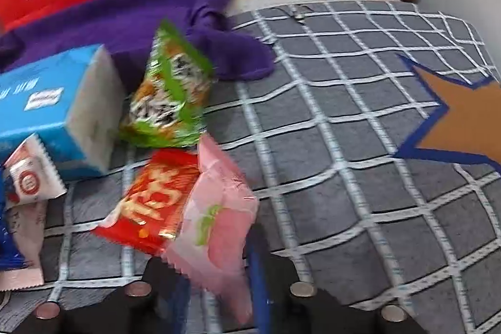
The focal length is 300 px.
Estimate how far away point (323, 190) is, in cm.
15.6
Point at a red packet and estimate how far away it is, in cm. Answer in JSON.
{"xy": [157, 199], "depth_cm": 14.3}
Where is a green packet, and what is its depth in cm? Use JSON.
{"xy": [171, 97], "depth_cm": 17.4}
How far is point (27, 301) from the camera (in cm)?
12.9
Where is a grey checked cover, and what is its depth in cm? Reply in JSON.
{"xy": [312, 97], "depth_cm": 20.1}
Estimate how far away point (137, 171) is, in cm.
18.5
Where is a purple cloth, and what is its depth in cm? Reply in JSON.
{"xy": [137, 24], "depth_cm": 32.5}
